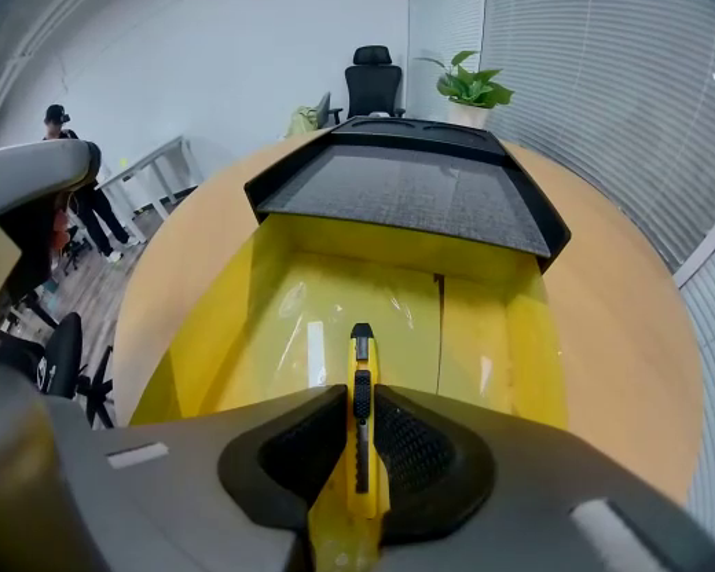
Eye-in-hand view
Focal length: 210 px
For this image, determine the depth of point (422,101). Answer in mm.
1227mm

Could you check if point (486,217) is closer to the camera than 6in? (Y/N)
Y

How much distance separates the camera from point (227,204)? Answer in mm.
284mm

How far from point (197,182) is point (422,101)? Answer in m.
2.533m

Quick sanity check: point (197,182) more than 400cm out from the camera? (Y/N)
N

